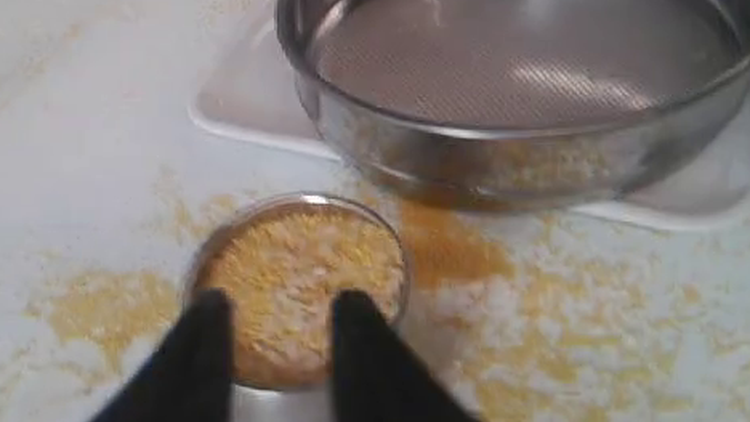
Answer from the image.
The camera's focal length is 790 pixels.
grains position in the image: (298, 259)
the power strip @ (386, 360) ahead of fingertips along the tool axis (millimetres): Not in view
